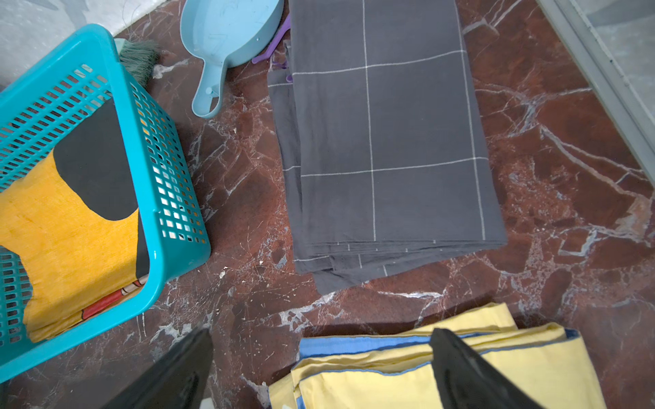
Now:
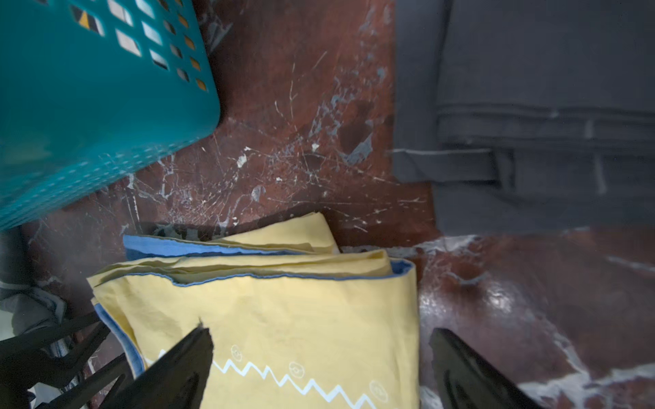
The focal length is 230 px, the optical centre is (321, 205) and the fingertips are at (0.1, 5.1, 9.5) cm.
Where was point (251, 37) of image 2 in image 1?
[227, 215]
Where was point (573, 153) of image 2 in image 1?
[350, 255]
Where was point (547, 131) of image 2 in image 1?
[338, 249]
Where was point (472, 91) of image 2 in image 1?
[312, 238]
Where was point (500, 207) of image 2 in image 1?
[336, 278]
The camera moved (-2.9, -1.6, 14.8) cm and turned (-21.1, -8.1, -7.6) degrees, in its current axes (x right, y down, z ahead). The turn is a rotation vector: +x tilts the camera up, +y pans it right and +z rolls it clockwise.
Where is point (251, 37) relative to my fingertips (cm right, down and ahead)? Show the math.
In image 1: (227, 215)
Lens distortion: small, but non-square pixels can throw off triangulation
Depth by eye ≈ 13.3 cm
Right of the camera ≈ -4.0 cm
Down from the camera ≈ -9.1 cm
From the fingertips = (right, down, depth) - fingertips = (-4.0, -9.1, 13.3) - (0.1, 5.1, 9.5) = (-4.1, -14.2, 3.8) cm
Is that point where the fingertips would close? no
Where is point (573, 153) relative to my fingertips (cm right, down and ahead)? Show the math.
In image 1: (350, 255)
Lens distortion: small
Corrected for the turn = (350, 255) rotated by (21.1, 8.1, 7.6) degrees = (382, 175)
Disparity in x = 382 - 573 = -191 px
Pixels from centre = 382 - 321 = 61 px
Depth = (focal length · move right - pixels from centre · move ahead) / disparity = (230 · (-2.9) - 61 · 14.8) / (-191) = (-667 - 902.8) / (-191) = -1569.8 / (-191) = 8.2 cm
Right of the camera = (x - centre x) · depth / focal length = (573 - 321) · 8.2 / 230 = 9.0 cm
Down from the camera = (y - centre y) · depth / focal length = (153 - 205) · 8.2 / 230 = -1.9 cm
From the fingertips = (right, down, depth) - fingertips = (9.0, -1.9, 8.2) - (0.1, 5.1, 9.5) = (8.9, -7.0, -1.3) cm
Is that point where the fingertips would close? no
